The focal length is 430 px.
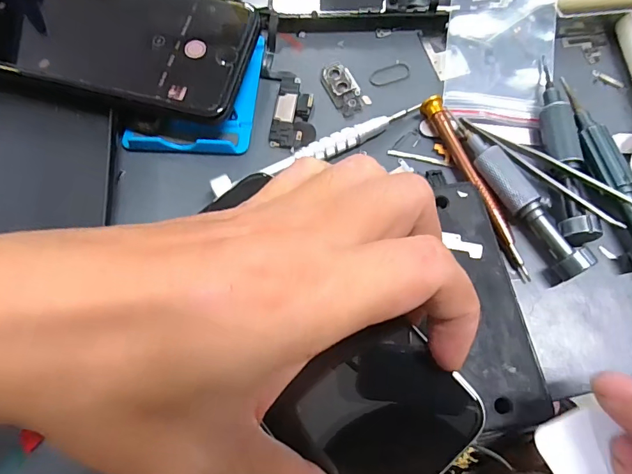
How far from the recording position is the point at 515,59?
0.244 m

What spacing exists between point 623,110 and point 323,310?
0.728ft

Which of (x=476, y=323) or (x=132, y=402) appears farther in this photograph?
(x=476, y=323)

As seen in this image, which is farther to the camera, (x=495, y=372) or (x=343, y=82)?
(x=343, y=82)

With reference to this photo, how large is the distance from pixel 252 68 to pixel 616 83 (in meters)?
0.206

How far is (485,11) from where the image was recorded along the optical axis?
249 mm

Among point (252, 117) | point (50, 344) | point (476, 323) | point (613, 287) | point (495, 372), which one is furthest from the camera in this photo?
point (252, 117)

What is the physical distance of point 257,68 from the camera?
25.4cm

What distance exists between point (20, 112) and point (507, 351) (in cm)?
27.5

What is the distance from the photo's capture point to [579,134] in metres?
0.213

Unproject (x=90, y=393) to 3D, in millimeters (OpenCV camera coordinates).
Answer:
(-58, 40, 112)

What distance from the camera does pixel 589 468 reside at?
130 mm

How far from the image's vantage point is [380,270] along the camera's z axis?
0.413 feet

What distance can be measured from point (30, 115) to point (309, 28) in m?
0.165

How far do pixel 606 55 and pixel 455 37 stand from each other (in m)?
0.088

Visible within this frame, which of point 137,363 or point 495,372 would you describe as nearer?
point 137,363

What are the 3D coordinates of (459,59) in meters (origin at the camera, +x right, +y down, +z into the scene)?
(0.084, -0.104, 0.248)

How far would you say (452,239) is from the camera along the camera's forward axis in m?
0.195

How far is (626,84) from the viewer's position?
0.768 feet

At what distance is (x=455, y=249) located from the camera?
0.636 ft

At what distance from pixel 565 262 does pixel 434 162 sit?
81mm

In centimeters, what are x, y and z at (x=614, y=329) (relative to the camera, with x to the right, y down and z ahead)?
(13.7, 4.2, 19.2)

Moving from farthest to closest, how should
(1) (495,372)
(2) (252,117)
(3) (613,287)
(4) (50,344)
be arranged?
(2) (252,117), (3) (613,287), (1) (495,372), (4) (50,344)
